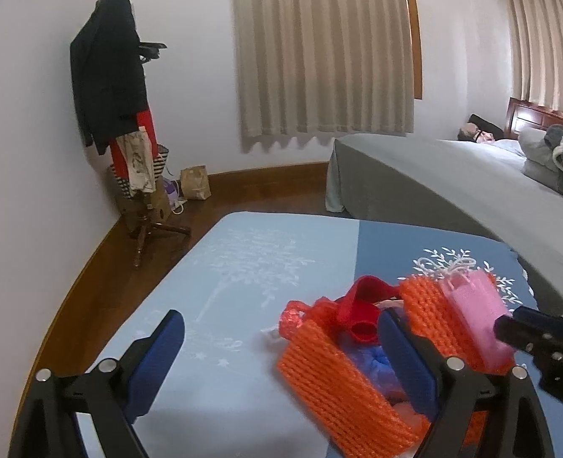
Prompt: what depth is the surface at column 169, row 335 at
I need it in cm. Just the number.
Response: 9.0

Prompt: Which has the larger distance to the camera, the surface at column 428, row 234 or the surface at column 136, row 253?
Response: surface at column 136, row 253

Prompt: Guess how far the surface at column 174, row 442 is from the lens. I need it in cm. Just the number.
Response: 15.2

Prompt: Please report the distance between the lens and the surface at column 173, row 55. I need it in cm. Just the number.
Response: 152.4

